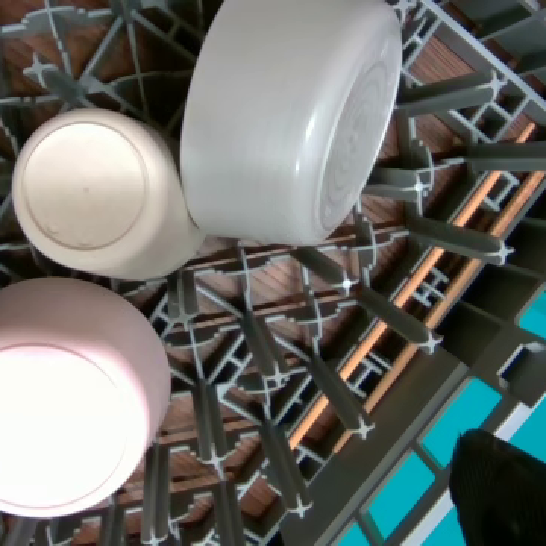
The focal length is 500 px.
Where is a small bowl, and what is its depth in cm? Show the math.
Pixel: (97, 190)
Edges: (23, 229), (177, 170)
Apparent size = √((177 − 23)² + (229 − 170)²) = 165 px
Real size ≈ 6.0 cm
Distance from the camera = focal length × real size / apparent size = 500 × 6.0 / 165 = 18.2 cm
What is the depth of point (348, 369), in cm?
30.4
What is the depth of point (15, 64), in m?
0.269
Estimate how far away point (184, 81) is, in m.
0.272
